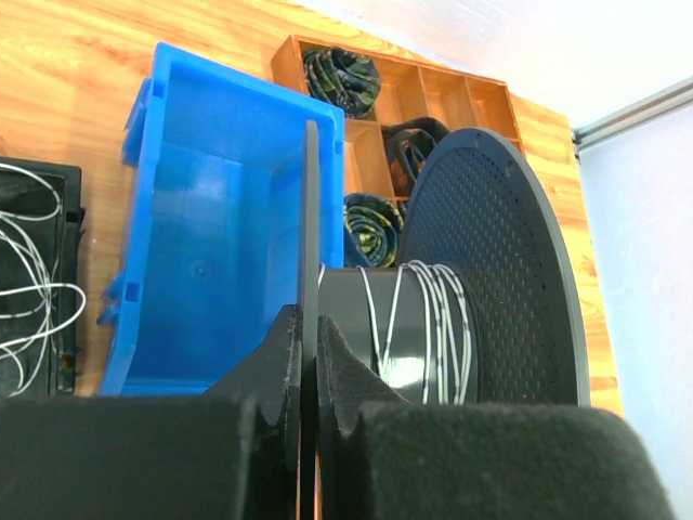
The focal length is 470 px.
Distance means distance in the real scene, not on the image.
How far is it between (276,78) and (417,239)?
33.7 cm

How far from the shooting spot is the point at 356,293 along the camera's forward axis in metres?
0.180

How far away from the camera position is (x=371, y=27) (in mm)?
601

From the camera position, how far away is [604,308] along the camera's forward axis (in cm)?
77.6

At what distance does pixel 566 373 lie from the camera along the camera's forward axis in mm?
120

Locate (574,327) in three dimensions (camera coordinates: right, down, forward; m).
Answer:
(0.057, 0.017, 0.121)

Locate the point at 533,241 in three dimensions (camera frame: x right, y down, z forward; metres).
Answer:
(0.053, -0.005, 0.138)

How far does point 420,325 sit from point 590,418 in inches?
5.37

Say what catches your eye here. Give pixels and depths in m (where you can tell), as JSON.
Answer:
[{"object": "black tray", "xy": [54, 172], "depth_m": 0.279}, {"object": "cables", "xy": [440, 326]}, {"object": "wooden organiser", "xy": [409, 79], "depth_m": 0.575}, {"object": "blue bin", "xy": [214, 217], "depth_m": 0.418}, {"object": "black spool", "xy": [495, 261], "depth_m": 0.158}]

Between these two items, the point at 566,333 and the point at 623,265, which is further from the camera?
the point at 623,265

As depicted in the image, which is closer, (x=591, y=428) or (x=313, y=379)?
(x=591, y=428)

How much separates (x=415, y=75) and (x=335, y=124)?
23.8 centimetres

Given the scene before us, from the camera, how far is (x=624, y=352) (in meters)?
0.815

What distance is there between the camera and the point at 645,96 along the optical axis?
0.804 m

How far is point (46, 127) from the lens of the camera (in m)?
0.353

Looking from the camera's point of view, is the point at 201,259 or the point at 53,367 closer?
the point at 53,367

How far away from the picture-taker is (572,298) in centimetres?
12.3

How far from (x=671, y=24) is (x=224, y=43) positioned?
58.5 centimetres
